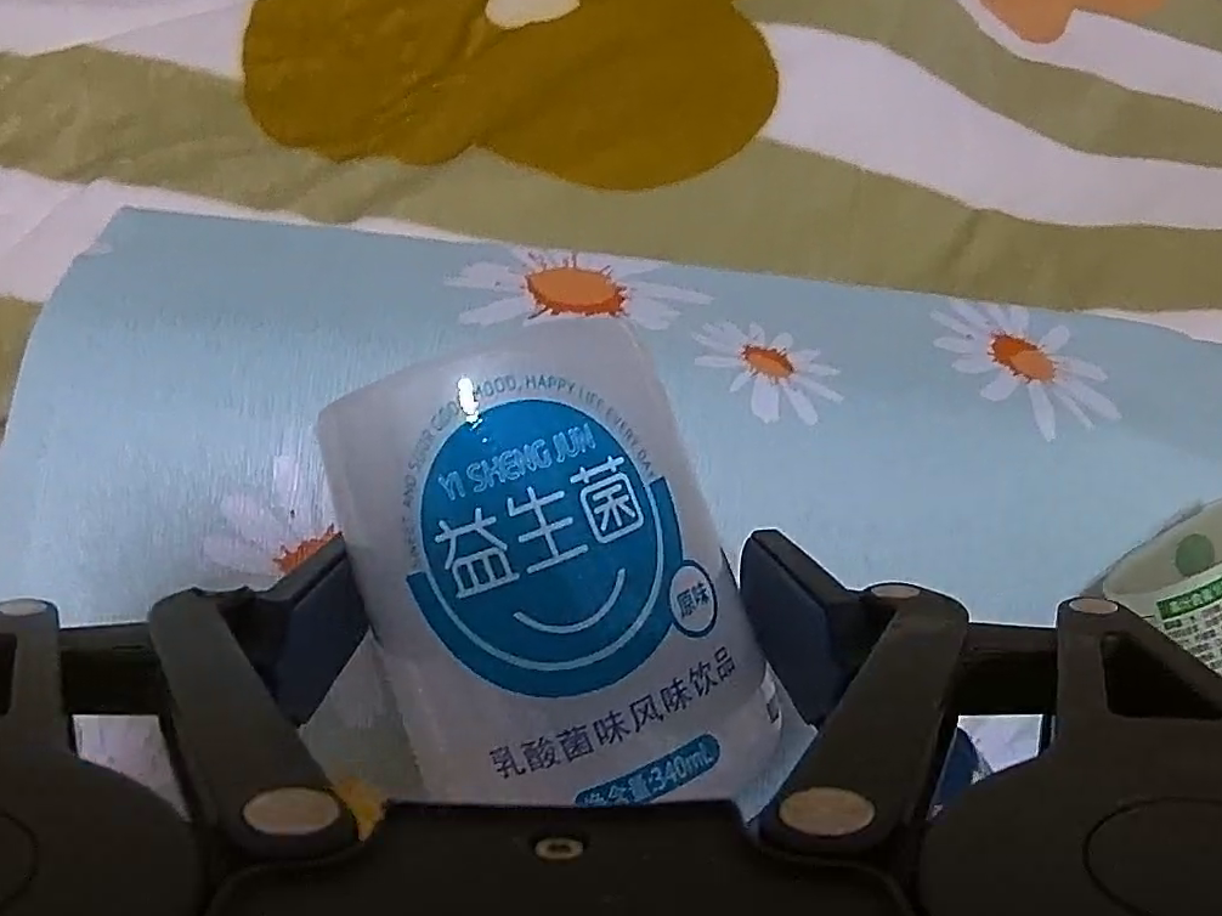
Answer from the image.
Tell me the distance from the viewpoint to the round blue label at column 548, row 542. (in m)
~0.119 m
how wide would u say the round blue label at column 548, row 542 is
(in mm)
~36 mm
